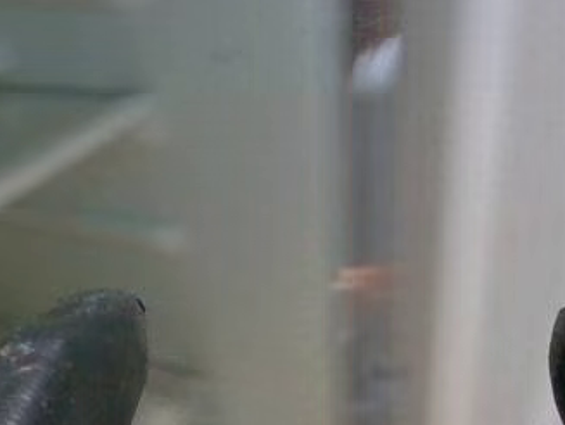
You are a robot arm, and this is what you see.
Is it more than 0.2 m from the camera to the spot at column 130, row 0?
yes
How much is the distance from the spot at column 251, row 114 to the spot at column 107, row 413? Round it.
approx. 0.24 m
Estimate depth: the spot at column 315, row 211. Round it.
approx. 0.33 m
the depth at the spot at column 26, row 389? Round it.
approx. 0.07 m
So is the spot at column 310, row 339 further from the camera than 0.29 m, would you say?
yes
